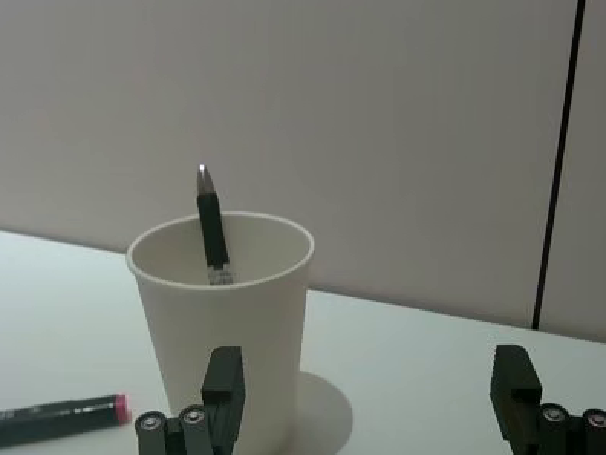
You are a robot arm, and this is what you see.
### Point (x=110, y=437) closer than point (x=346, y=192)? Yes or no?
yes

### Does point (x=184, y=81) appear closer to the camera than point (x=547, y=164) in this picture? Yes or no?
no

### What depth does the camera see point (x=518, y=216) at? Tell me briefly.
The depth is 40.7 cm.

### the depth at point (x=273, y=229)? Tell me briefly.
Point (x=273, y=229) sits about 32.2 cm away.

